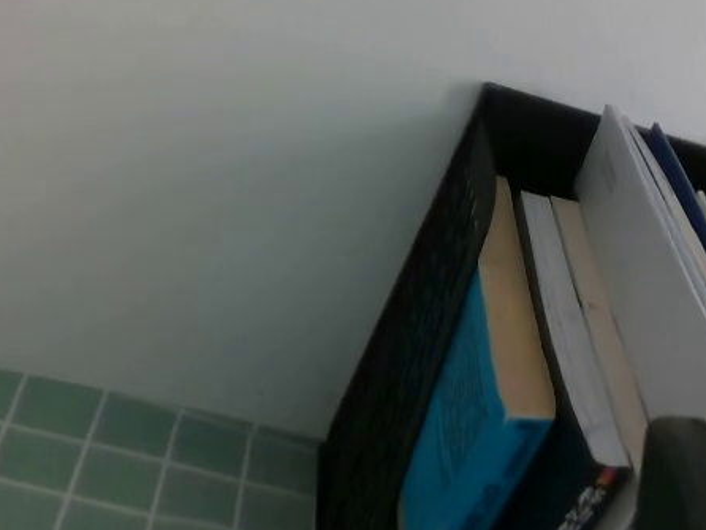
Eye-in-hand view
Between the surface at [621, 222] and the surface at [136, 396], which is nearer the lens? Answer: The surface at [621, 222] is nearer.
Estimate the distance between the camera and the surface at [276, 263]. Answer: The surface at [276, 263] sits about 58.4 cm away.
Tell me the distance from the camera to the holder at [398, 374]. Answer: Maybe 54.1 cm.
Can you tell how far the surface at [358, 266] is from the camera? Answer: Its depth is about 58.6 cm.
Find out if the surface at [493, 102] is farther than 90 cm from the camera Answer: No.
